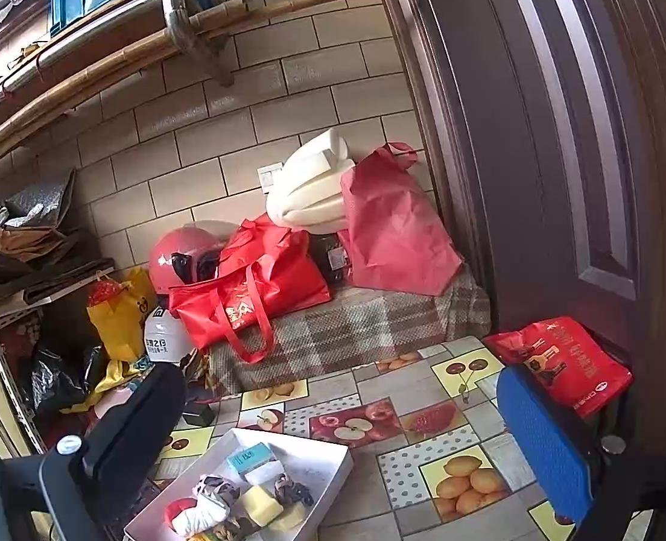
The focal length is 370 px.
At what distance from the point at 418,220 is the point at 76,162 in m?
1.247

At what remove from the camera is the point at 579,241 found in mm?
718

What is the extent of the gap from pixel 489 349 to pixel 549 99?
1.902ft

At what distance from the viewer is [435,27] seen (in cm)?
75.0

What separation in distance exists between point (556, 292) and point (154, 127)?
53.83 inches

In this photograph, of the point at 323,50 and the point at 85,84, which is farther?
the point at 323,50

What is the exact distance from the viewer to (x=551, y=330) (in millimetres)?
816

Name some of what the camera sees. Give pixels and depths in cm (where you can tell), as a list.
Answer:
- white tray [327,487]
- dark door [616,149]: 50.9 cm

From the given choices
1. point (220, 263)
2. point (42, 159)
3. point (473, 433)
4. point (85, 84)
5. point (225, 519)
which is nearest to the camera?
point (225, 519)

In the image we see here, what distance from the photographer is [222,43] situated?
1.051 metres

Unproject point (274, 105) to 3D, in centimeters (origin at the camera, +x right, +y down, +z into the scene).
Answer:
(-19.4, -54.1, 112.6)

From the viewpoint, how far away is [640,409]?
0.544 metres

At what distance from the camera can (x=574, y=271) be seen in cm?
76.3

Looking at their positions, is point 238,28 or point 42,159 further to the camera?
point 42,159

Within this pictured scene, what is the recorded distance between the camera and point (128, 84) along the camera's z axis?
107.8 centimetres

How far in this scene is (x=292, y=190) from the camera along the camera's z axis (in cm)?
93.1

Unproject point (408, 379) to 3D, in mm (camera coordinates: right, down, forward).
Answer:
(152, 224, 728)

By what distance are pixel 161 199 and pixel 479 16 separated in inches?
44.73
